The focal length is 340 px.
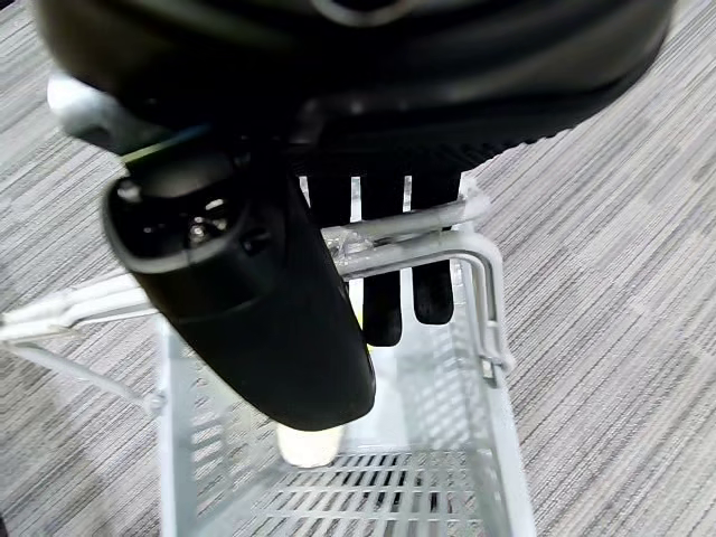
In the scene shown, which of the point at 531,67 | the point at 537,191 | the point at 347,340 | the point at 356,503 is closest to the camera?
the point at 531,67

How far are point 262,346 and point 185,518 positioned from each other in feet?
0.921

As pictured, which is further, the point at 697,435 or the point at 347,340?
the point at 697,435

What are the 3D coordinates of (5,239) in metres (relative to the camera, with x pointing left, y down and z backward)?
(0.864, -0.096, -0.812)

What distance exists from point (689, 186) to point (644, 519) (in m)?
0.643

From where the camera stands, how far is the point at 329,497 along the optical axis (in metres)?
0.315

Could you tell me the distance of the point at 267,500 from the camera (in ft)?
1.068

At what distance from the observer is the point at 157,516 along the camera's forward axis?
0.563 metres

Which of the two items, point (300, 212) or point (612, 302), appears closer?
point (300, 212)

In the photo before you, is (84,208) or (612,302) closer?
(612,302)

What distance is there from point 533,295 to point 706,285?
1.013ft

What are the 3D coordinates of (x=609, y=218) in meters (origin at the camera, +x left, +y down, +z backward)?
(-0.511, -0.122, -0.678)

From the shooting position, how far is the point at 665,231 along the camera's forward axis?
655 millimetres

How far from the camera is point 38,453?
0.623 meters

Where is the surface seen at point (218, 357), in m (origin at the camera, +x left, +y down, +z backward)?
(0.029, 0.017, -0.071)

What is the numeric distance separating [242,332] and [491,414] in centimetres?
20.5

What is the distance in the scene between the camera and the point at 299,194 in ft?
0.213

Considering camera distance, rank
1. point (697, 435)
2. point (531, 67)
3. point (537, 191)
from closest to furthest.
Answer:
1. point (531, 67)
2. point (697, 435)
3. point (537, 191)

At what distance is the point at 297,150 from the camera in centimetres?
5.7

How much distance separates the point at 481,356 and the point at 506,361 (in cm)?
1.5

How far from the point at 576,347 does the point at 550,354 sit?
0.047m

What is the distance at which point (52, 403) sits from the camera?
0.659 m

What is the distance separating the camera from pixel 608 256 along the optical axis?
2.126 feet
